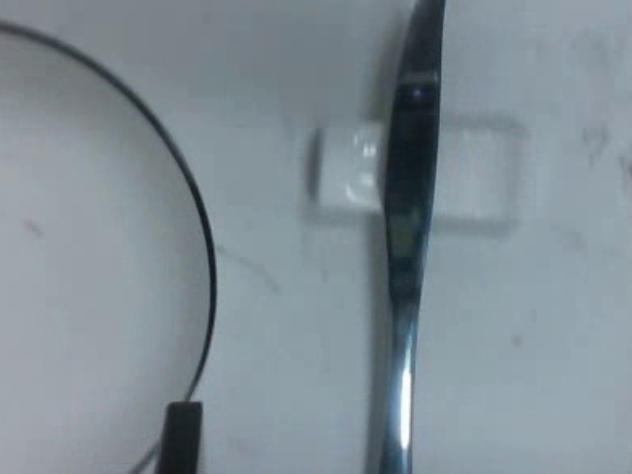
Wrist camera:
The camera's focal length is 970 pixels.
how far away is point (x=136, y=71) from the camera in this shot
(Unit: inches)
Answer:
~13.4 inches
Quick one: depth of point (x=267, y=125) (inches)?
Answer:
~13.4 inches
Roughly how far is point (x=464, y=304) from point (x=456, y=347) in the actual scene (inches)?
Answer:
~0.6 inches
